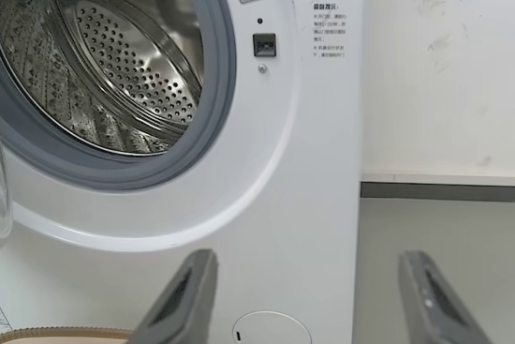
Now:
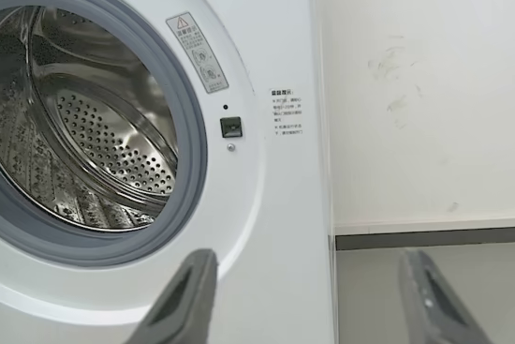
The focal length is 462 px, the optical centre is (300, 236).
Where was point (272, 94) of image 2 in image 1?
[314, 8]
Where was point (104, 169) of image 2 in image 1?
[123, 91]
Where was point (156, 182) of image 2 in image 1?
[177, 109]
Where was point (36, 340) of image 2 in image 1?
[47, 262]
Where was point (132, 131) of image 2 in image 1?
[154, 52]
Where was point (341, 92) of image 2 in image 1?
[380, 25]
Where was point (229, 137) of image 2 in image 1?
[261, 56]
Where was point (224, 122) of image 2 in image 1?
[257, 38]
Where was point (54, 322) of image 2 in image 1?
[66, 245]
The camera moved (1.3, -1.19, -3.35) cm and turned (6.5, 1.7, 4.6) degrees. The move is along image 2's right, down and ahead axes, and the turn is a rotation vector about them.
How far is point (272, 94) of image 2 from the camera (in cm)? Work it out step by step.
In image 1: (314, 8)
Lens distortion: small
Without the rotation = (314, 8) rotated by (-6.5, -1.7, -4.6) degrees = (285, 70)
Disparity in y = 70 - 94 = -24 px
Pixels from centre = 70 - 236 = -166 px
Depth = (focal length * move down - pixels from centre * move ahead) / disparity = (462 * (-1.19) - (-166) * (-3.35)) / (-24) = (-549.78 - 556.1) / (-24) = -1105.88 / (-24) = 46.1 cm
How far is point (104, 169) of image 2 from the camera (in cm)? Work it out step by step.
In image 1: (123, 91)
Lens distortion: small
Without the rotation = (123, 91) rotated by (-6.5, -1.7, -4.6) degrees = (103, 160)
Disparity in y = 160 - 169 = -9 px, too small to triangulate
Depth: about 92.1 cm
